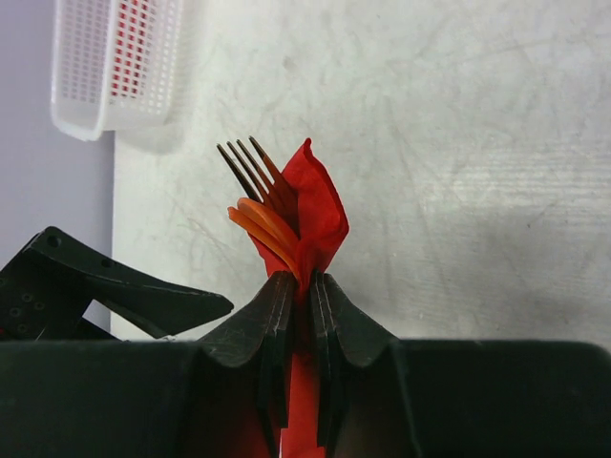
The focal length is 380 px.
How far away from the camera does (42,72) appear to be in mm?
648

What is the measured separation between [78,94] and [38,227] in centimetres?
24.6

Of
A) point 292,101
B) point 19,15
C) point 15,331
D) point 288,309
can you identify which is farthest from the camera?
point 19,15

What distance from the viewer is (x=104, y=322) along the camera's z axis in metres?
0.76

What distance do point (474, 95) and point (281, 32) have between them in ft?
0.74

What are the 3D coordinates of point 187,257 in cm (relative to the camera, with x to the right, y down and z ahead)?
(-16.1, 4.1, 52.3)

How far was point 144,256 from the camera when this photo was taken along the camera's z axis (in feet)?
2.04

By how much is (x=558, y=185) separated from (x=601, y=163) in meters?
0.02

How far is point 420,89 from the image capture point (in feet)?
0.92

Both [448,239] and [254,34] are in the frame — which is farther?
[254,34]

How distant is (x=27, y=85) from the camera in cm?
63.4

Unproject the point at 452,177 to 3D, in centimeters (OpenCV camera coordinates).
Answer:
(10.4, -3.5, 26.4)

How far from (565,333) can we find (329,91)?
25.9 centimetres

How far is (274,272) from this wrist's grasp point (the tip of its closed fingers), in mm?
13

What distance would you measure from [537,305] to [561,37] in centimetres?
16.0

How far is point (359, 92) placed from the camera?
0.32 metres

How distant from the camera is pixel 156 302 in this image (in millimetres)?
229

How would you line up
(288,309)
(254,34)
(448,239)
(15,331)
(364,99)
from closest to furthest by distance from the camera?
(288,309), (15,331), (448,239), (364,99), (254,34)

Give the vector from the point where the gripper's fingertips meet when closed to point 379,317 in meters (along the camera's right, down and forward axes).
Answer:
(0.065, 0.054, 0.157)

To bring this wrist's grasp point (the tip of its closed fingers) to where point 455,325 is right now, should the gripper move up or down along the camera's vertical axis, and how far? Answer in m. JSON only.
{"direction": "down", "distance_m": 0.050}

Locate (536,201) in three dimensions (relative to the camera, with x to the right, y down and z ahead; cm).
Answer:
(14.2, -1.6, 22.7)

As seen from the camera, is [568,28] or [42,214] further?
[42,214]

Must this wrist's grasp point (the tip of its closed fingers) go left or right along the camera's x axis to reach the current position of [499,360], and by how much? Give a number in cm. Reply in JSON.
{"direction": "right", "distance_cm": 2.0}

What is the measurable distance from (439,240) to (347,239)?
3.30 inches

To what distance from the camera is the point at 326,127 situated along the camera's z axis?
34.5cm

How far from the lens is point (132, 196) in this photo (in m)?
0.66

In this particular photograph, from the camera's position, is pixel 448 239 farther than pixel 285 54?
No
